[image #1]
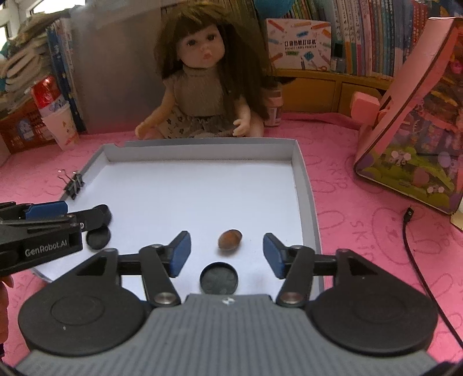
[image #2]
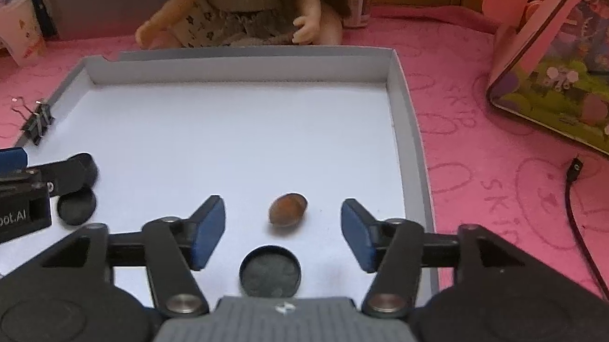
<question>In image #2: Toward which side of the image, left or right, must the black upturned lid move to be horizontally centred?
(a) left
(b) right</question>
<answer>b</answer>
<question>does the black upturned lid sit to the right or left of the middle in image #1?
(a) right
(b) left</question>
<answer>b</answer>
